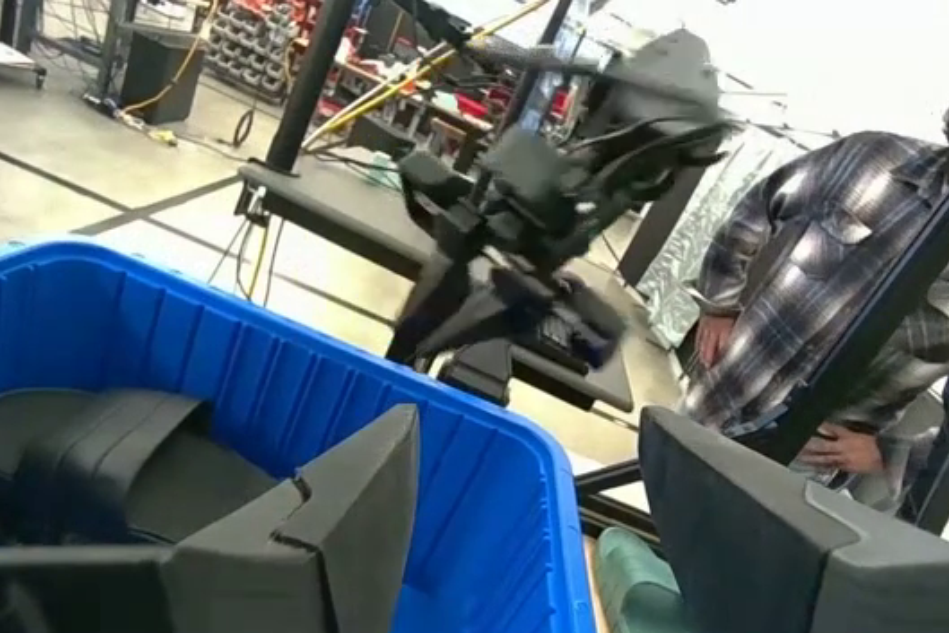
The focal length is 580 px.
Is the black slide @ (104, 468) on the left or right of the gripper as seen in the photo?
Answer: left
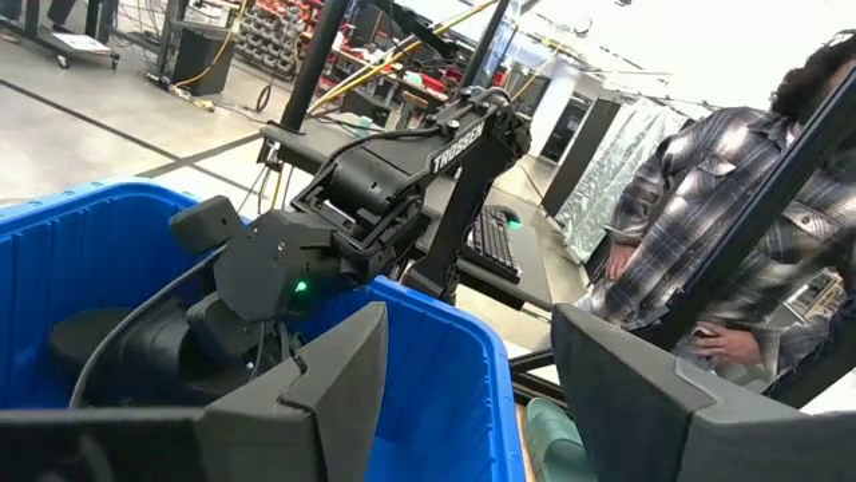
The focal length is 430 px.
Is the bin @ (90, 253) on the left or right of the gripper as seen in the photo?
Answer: left
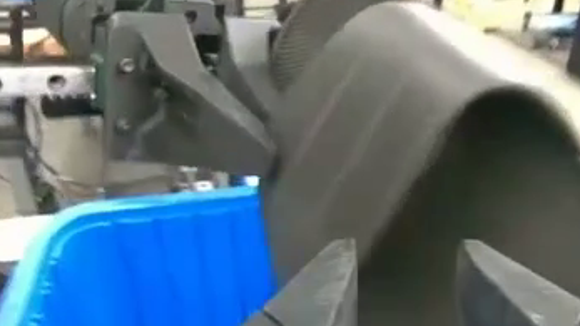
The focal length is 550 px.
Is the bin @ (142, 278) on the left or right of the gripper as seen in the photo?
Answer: left
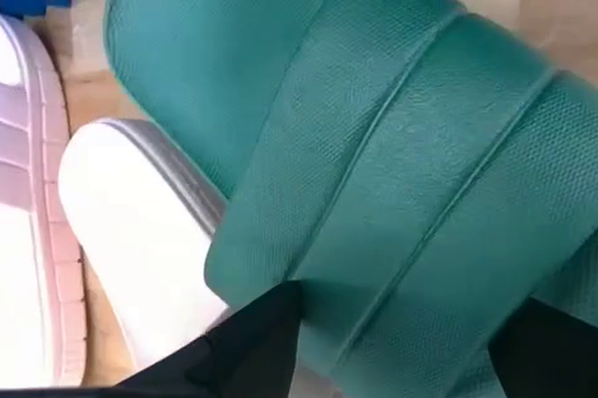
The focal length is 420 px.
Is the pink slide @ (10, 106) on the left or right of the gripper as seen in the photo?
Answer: left
